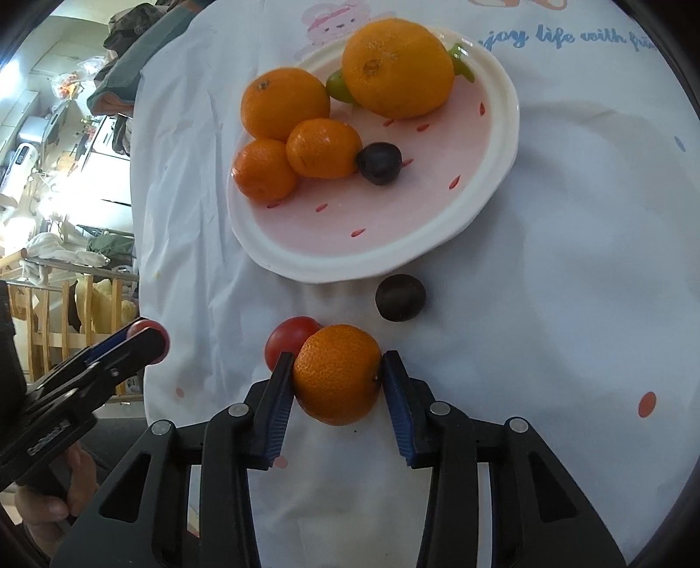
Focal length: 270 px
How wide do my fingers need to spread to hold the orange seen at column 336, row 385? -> 34mm
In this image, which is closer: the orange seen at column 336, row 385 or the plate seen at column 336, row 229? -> the orange
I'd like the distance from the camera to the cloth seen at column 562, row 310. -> 78mm
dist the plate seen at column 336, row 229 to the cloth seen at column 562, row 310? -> 124mm
